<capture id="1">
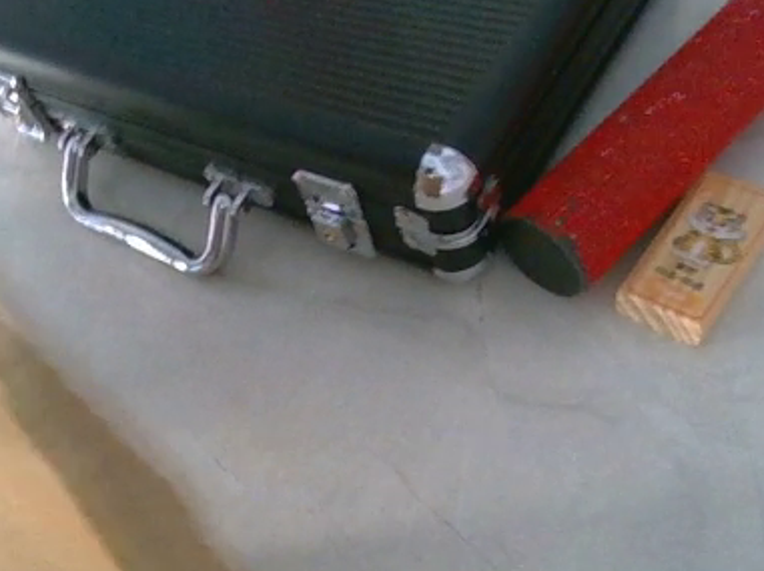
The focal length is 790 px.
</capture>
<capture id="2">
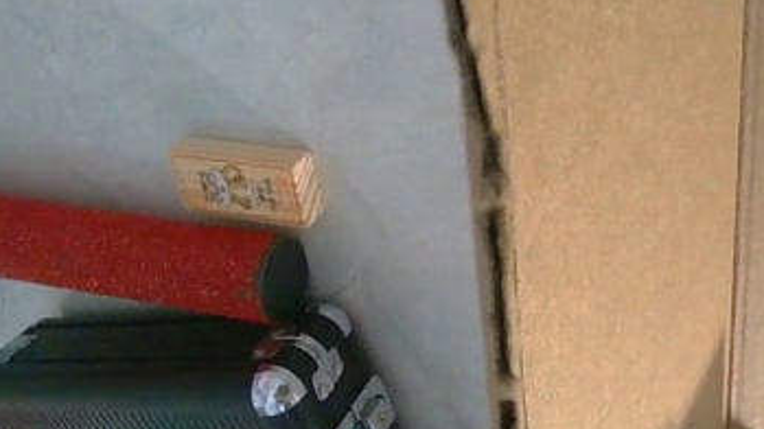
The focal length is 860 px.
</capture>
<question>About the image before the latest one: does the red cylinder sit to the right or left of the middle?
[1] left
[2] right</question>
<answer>2</answer>
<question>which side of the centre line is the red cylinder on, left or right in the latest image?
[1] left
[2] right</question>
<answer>1</answer>
